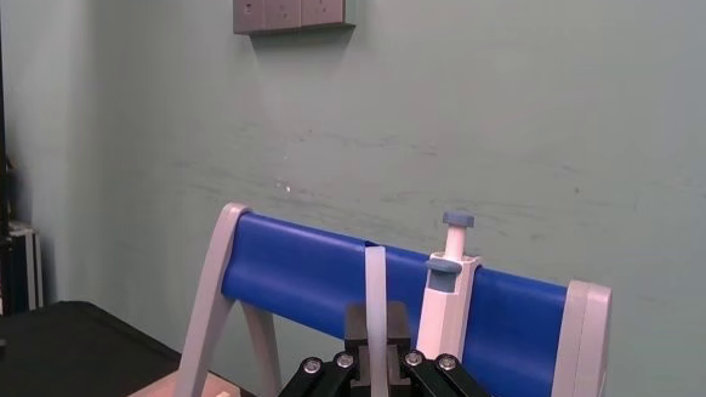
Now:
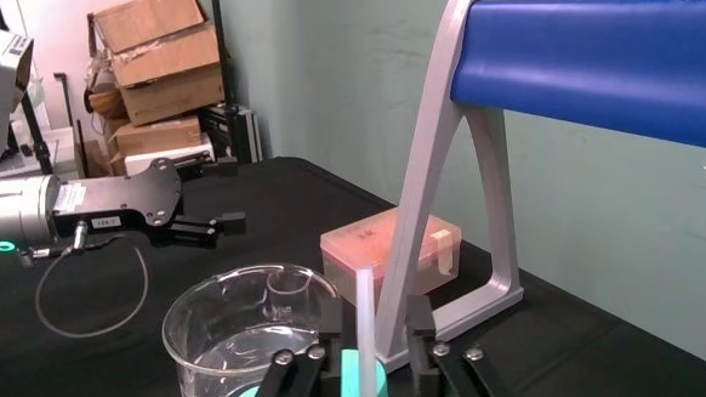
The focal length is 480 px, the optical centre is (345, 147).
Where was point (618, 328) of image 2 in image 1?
out of view
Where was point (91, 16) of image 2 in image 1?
out of view
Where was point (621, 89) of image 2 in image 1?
[336, 305]
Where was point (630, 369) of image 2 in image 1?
out of view
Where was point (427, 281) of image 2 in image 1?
out of view
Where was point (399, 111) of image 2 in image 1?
[198, 243]
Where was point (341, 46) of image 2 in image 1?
[142, 174]
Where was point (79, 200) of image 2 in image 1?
out of view
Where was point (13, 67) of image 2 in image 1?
out of view
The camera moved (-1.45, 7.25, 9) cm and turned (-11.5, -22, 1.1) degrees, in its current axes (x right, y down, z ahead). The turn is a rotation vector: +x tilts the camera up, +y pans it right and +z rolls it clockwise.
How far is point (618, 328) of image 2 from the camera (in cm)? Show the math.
Match in image 1: out of view, so can't triangulate
Depth ≈ 39.7 cm
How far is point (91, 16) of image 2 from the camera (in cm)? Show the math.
Match in image 1: out of view, so can't triangulate
Depth ≈ 168.2 cm
